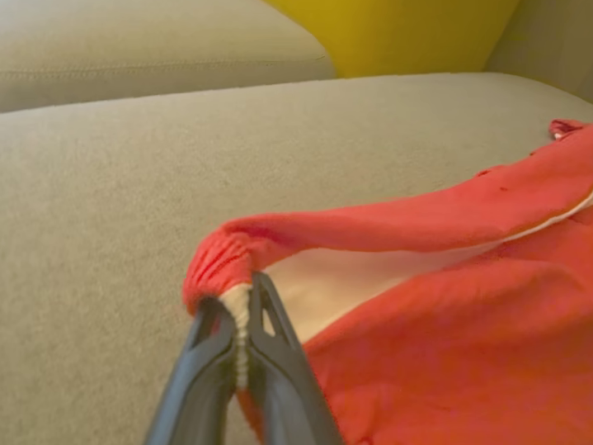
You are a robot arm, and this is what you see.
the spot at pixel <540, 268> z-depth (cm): 18
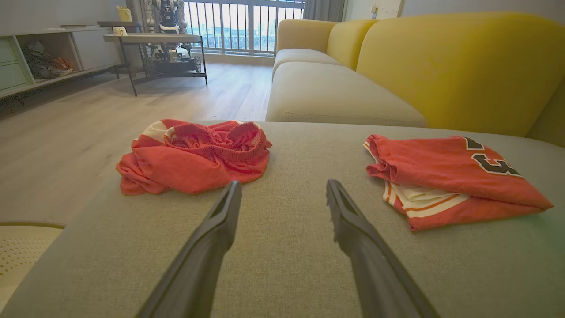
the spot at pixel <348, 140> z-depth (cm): 43
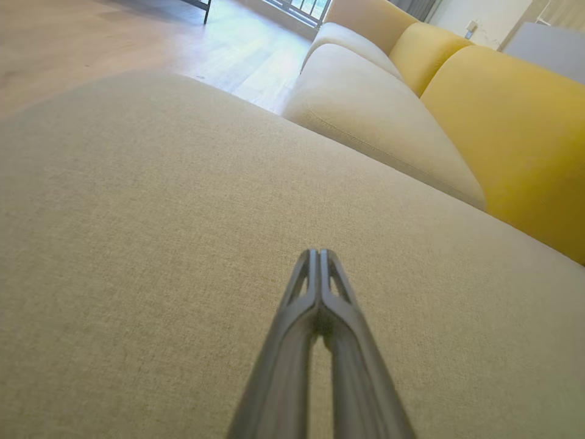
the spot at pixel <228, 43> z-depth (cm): 200
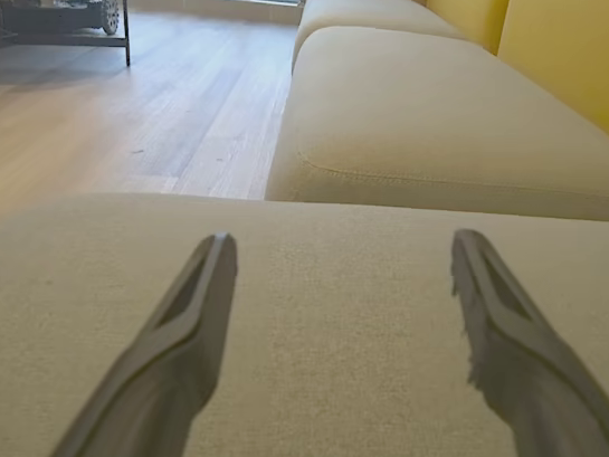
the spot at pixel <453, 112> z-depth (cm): 87
